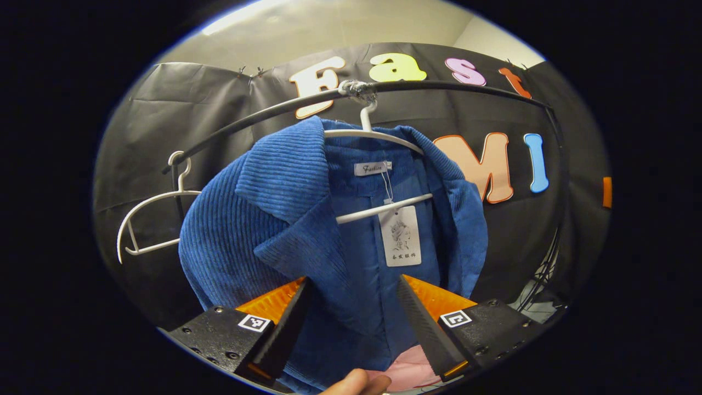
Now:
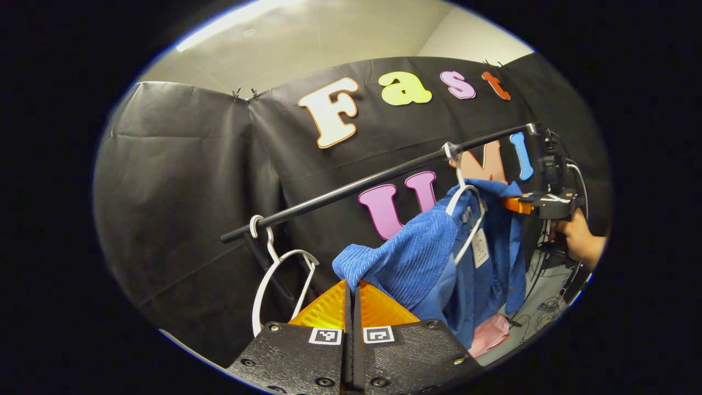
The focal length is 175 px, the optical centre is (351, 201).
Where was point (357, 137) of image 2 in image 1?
[332, 109]
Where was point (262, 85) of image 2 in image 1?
[270, 65]
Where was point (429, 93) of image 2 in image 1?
[423, 73]
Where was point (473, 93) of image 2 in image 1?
[482, 82]
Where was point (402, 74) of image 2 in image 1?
[398, 55]
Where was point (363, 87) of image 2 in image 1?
[353, 65]
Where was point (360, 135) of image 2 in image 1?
[335, 108]
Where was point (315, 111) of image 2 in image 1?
[301, 86]
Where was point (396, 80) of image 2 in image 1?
[389, 60]
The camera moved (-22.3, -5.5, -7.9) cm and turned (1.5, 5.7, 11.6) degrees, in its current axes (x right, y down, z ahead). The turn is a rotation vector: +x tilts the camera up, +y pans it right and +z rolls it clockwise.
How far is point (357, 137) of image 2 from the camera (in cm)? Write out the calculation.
Match in image 1: (332, 109)
Lens distortion: too large to triangulate
Estimated depth ≈ 63.6 cm
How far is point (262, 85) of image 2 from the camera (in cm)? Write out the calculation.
Match in image 1: (270, 65)
Lens distortion: too large to triangulate
Estimated depth ≈ 65.3 cm
